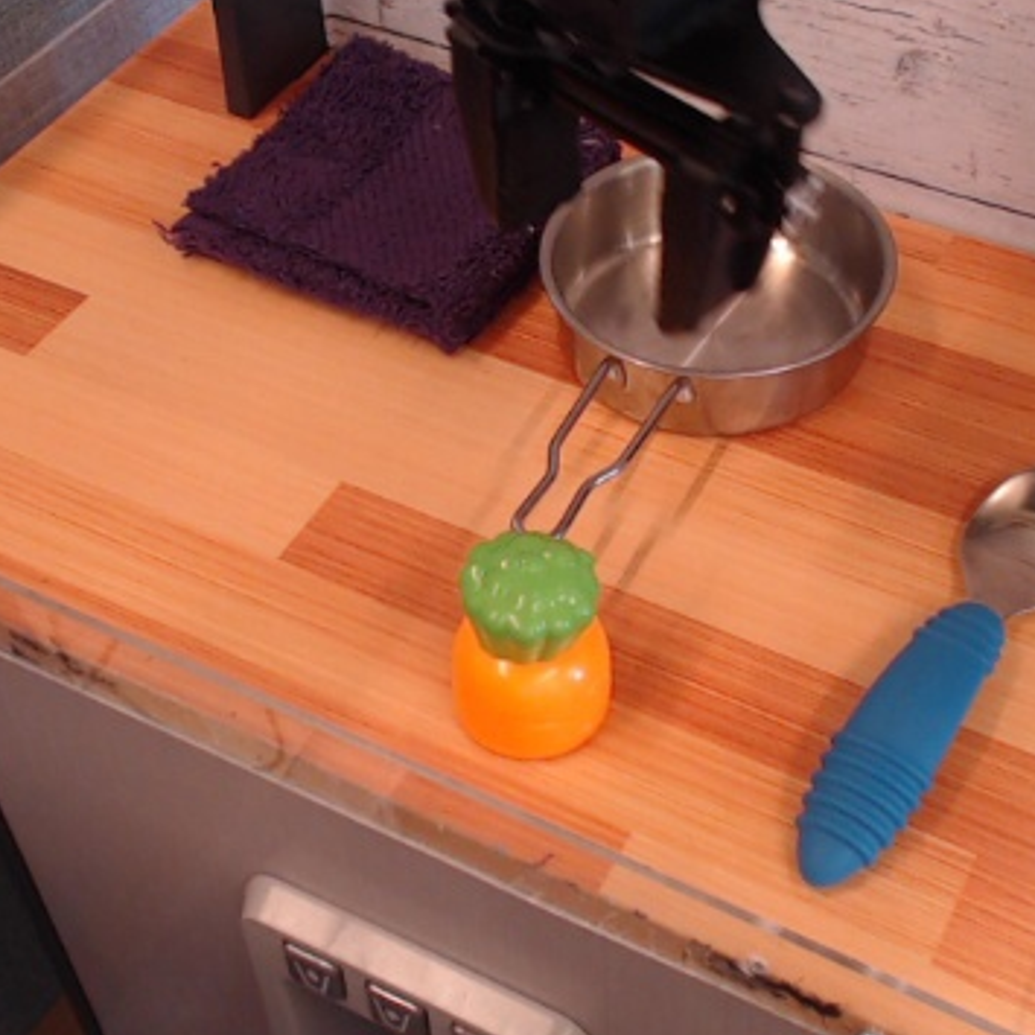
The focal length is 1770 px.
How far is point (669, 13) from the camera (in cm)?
36.1
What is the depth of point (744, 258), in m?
0.400
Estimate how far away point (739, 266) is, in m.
0.400
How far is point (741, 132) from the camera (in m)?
0.360
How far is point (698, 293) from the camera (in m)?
0.383
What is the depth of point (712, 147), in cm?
36.2
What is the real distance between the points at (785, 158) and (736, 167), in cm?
1.0
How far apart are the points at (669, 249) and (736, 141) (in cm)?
3.1
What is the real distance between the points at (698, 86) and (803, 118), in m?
0.023
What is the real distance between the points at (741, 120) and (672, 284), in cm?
4.2
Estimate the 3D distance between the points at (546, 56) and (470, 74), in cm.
1.9
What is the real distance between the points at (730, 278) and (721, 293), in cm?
0.4
